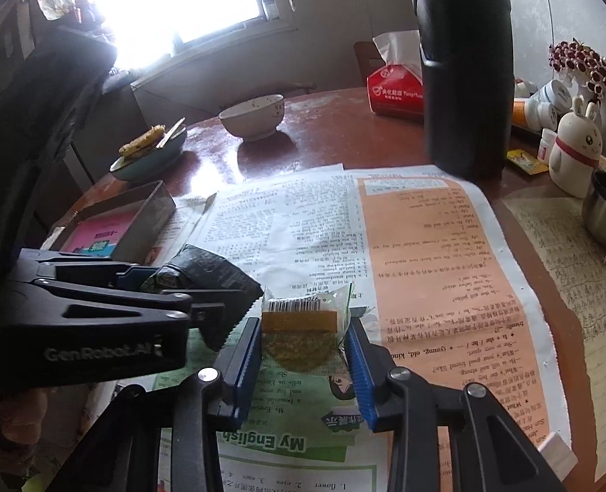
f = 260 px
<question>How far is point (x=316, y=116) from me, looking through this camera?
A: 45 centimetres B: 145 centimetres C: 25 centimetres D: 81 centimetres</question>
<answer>A: 45 centimetres</answer>
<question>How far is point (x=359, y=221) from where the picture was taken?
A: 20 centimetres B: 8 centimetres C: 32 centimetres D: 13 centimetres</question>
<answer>A: 20 centimetres</answer>
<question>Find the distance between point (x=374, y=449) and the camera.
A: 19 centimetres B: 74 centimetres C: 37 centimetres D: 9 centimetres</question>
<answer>D: 9 centimetres</answer>
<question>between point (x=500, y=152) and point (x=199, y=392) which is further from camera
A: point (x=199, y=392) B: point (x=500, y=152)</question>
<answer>B: point (x=500, y=152)</answer>
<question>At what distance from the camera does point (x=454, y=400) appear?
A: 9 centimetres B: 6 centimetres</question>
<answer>B: 6 centimetres</answer>
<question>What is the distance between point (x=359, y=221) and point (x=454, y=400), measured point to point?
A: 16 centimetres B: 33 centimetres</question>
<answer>A: 16 centimetres</answer>
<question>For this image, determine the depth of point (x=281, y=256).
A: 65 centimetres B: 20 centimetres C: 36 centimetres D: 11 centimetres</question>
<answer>B: 20 centimetres</answer>
